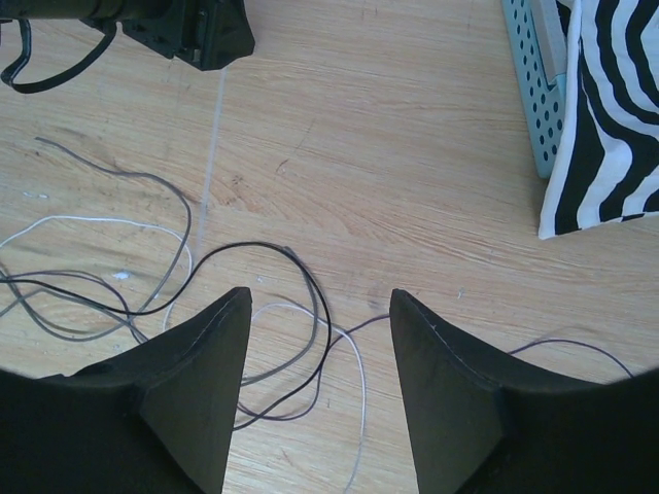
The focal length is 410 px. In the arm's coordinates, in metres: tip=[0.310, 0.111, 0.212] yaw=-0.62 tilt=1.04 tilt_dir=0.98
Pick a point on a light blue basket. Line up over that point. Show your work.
Light blue basket: pixel (543, 97)
Going straight down, the gripper lands at: (338, 309)
Gap right in the picture ≈ 0.170 m
Gap up in the picture ≈ 0.169 m
Picture right, in the arm's axes = (cos(yaw), sin(yaw)) = (cos(-0.62), sin(-0.62)) = (0.814, -0.581)
Picture up, in the arm's axes = (-sin(yaw), cos(yaw)) = (0.581, 0.814)
Move = gap right × picture right + gap up × picture up = 0.170 × (0.814, -0.581) + 0.169 × (0.581, 0.814) = (0.237, 0.039) m
New position = tip + move = (0.310, 0.111) + (0.237, 0.039) = (0.547, 0.150) m
Distance to move = √(0.237² + 0.039²) = 0.240 m
Lined up to begin with (within 0.02 m)? 0.240 ≥ 0.02, so no
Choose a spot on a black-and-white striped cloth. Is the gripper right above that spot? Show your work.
Black-and-white striped cloth: pixel (604, 175)
Going straight down, the gripper lands at: (338, 309)
Gap right in the picture ≈ 0.194 m
Gap up in the picture ≈ 0.092 m
Picture right, in the arm's axes = (cos(yaw), sin(yaw)) = (cos(-0.62), sin(-0.62)) = (0.814, -0.581)
Picture up, in the arm's axes = (-sin(yaw), cos(yaw)) = (0.581, 0.814)
Move = gap right × picture right + gap up × picture up = 0.194 × (0.814, -0.581) + 0.092 × (0.581, 0.814) = (0.211, -0.038) m
New position = tip + move = (0.310, 0.111) + (0.211, -0.038) = (0.521, 0.073) m
Distance to move = √(0.211² + (-0.038)²) = 0.214 m
Lined up (within 0.02 m)? 0.214 ≥ 0.02, so no
